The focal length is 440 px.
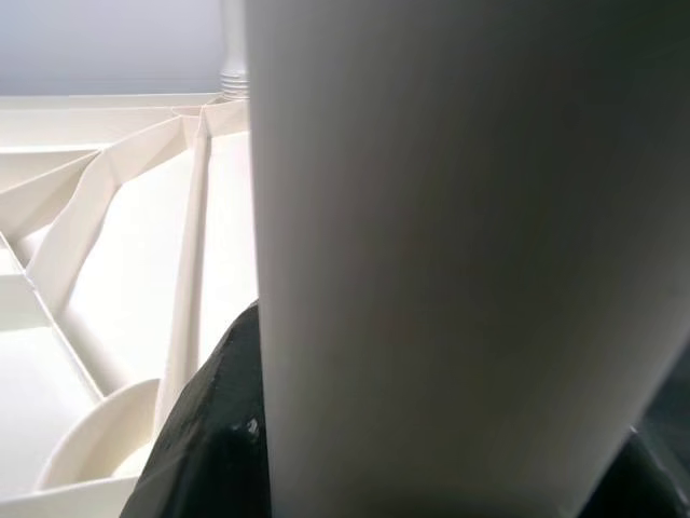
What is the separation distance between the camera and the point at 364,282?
0.051 m

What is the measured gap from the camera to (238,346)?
0.070 m

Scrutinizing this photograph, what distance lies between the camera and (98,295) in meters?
0.263

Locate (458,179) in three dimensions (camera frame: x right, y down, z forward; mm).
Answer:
(12, -8, 45)

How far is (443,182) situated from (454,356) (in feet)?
0.072

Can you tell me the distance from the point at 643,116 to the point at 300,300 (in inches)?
1.63

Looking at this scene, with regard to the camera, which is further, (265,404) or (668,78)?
(265,404)

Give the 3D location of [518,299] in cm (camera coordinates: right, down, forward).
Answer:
(2.0, 0.5, 5.0)

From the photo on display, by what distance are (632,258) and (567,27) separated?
25mm

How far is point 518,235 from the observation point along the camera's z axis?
0.153 feet

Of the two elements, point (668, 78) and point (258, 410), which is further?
point (258, 410)

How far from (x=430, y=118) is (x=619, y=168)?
0.020 metres

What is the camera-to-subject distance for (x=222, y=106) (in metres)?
0.503

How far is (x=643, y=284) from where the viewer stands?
4.9 centimetres

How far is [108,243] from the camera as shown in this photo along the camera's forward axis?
0.314 m

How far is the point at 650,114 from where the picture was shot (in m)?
0.041

